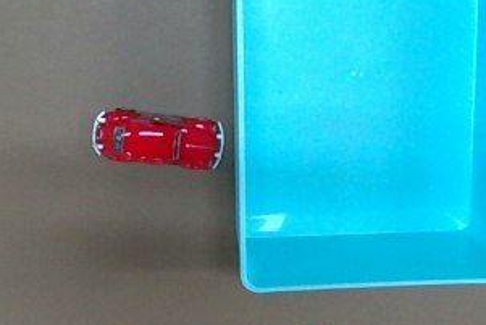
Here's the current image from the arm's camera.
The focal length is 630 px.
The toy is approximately 4.2 centimeters in width.
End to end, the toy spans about 11.8 centimeters.
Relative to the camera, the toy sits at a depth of 53.1 centimeters.
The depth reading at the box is 49.8 centimeters.
